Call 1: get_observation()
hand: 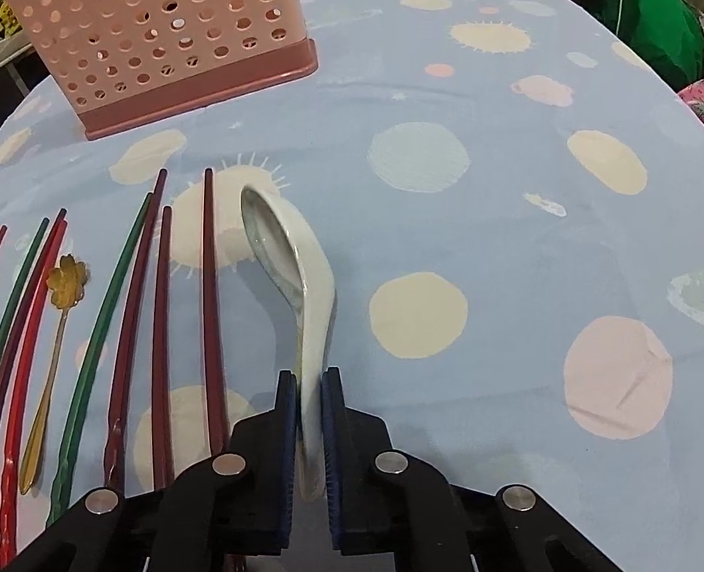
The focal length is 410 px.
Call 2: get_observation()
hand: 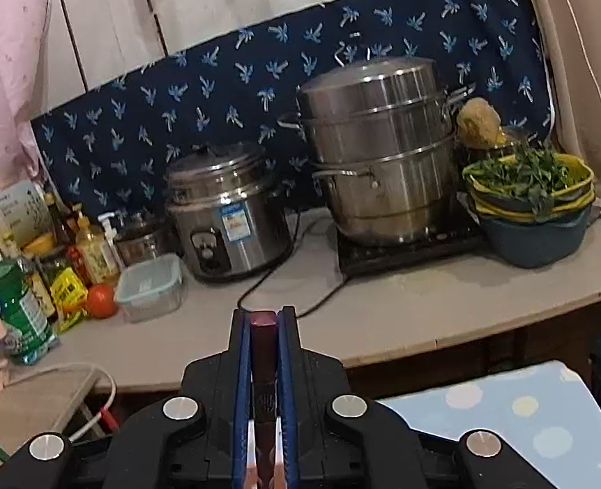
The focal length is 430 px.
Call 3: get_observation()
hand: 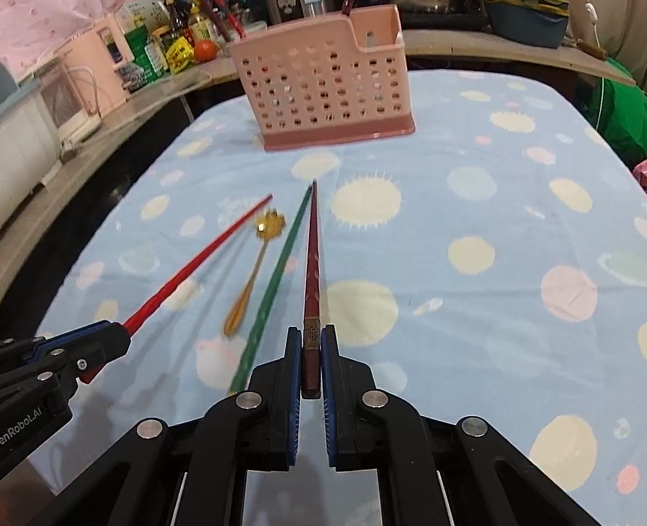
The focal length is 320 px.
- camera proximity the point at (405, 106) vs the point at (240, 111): point at (405, 106)
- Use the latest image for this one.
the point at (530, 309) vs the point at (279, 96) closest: point at (530, 309)
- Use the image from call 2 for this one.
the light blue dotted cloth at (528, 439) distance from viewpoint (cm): 41.1
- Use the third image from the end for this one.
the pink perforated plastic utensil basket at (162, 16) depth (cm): 18.8
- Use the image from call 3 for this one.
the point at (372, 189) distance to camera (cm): 28.2
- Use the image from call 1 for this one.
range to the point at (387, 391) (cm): 13.3
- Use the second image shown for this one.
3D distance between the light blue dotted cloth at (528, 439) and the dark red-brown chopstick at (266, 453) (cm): 43.7
